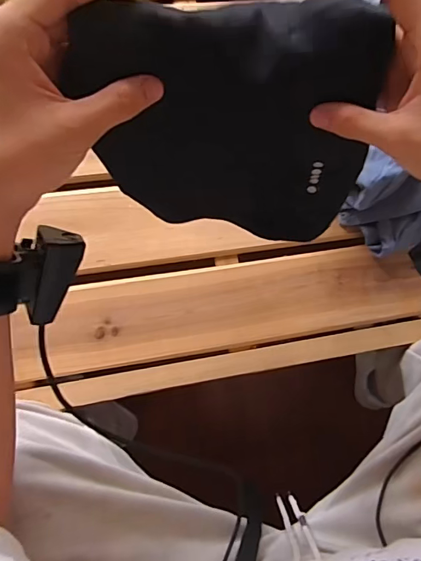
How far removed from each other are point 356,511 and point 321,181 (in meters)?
0.42

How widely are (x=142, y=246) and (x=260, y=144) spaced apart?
0.35 meters

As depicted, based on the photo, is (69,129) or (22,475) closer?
(69,129)

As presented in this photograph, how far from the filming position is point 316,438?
97.1cm

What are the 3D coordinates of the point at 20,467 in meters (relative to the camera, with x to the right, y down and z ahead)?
(-0.156, 0.163, 0.405)

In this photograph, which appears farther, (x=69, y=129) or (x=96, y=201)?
(x=96, y=201)

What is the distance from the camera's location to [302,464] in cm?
95.6

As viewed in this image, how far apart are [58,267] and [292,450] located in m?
0.80

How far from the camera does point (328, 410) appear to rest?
98.0cm

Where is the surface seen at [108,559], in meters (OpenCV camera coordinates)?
(-0.089, 0.265, 0.424)

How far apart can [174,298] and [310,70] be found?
1.327ft

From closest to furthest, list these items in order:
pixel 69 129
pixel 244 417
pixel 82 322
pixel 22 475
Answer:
pixel 69 129
pixel 22 475
pixel 82 322
pixel 244 417

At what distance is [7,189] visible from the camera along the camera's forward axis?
26.6 centimetres

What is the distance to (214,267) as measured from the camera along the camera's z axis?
0.63 m

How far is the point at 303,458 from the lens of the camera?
0.96 m

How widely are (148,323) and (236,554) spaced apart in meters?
0.31

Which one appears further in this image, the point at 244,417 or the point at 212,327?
the point at 244,417

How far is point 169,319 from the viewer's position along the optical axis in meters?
0.63

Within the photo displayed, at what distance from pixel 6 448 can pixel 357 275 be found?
1.536ft

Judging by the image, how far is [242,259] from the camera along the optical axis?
0.63m

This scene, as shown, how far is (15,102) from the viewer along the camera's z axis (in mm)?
258

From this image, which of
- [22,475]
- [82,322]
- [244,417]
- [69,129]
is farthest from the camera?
[244,417]

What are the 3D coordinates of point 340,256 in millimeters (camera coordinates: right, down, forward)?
(198, -32, 609)
